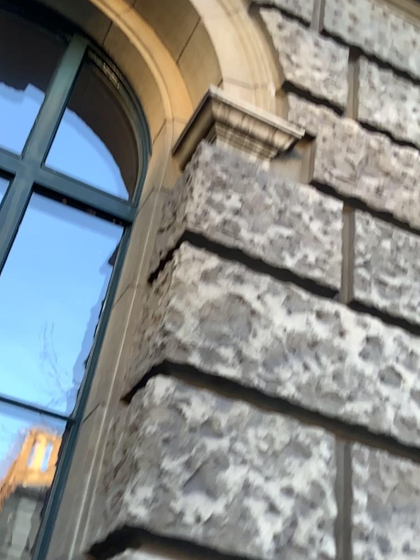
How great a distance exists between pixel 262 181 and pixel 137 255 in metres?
0.57

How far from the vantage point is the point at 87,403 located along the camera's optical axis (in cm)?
259

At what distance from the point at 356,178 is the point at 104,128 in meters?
2.00

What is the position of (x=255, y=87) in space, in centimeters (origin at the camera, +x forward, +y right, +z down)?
(311, 20, -84)

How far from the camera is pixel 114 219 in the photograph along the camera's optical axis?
3226 mm

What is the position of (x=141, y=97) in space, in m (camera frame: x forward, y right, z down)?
(3.51, -0.34, -0.90)

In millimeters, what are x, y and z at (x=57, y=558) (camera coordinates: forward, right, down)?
(2222, -475, 866)

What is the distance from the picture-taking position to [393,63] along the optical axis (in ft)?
11.7

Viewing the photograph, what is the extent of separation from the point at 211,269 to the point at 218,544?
0.89m

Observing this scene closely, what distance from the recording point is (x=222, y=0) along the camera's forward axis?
10.9ft

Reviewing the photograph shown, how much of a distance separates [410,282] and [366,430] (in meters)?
0.72

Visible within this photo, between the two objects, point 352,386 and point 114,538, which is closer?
point 114,538

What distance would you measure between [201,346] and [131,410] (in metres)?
0.29

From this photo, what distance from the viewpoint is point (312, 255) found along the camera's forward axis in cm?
264

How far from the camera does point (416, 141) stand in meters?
3.32

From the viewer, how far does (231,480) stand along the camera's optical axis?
2031mm

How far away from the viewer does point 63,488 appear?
8.16 ft

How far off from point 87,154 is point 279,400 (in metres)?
3.03

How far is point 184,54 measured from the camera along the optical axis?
11.0ft
